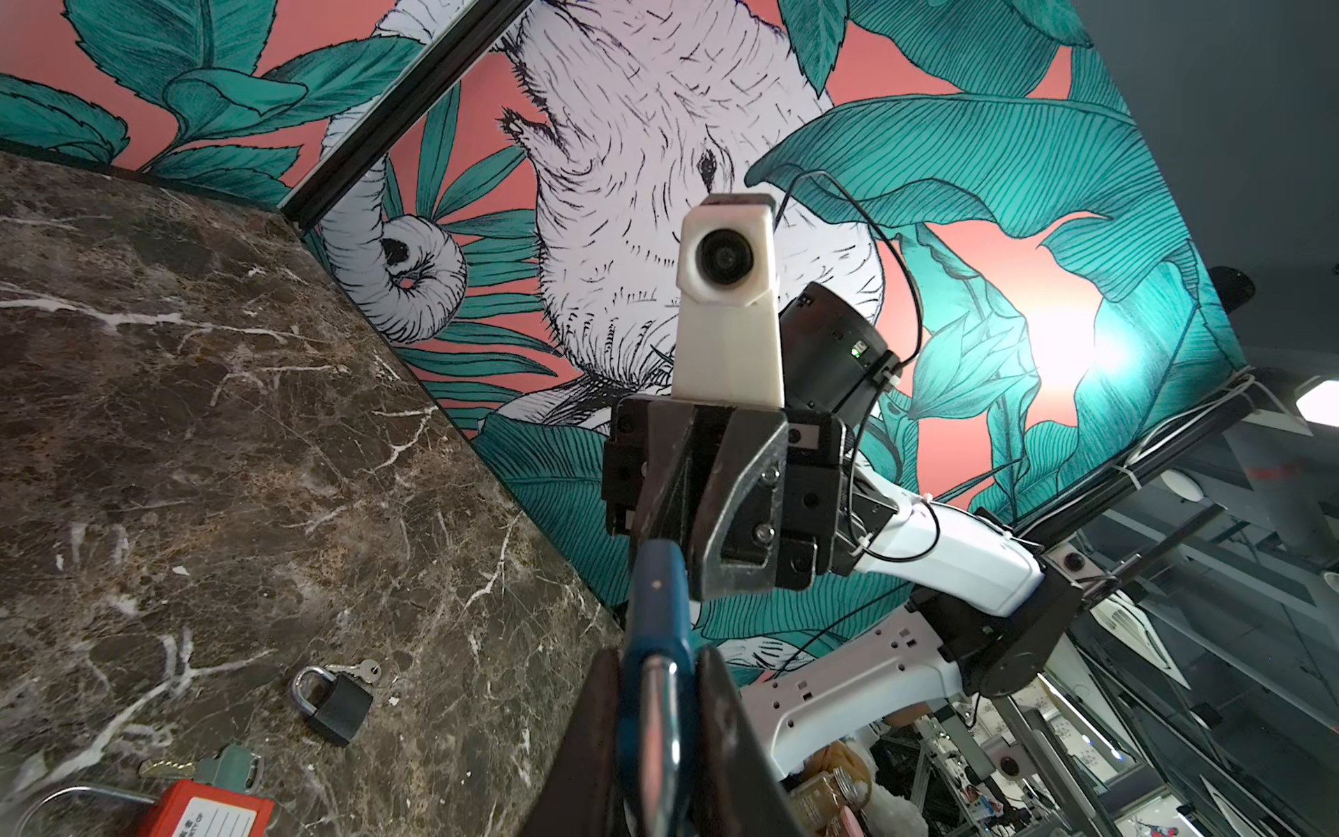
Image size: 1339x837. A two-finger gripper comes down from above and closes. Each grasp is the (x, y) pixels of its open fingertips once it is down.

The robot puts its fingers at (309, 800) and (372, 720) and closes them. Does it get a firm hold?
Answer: No

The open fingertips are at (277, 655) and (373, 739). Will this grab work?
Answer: Yes

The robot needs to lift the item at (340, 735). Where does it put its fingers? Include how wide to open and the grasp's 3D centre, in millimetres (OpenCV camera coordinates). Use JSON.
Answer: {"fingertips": [[293, 741], [353, 669]], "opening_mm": 54, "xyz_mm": [-214, 181, 305]}

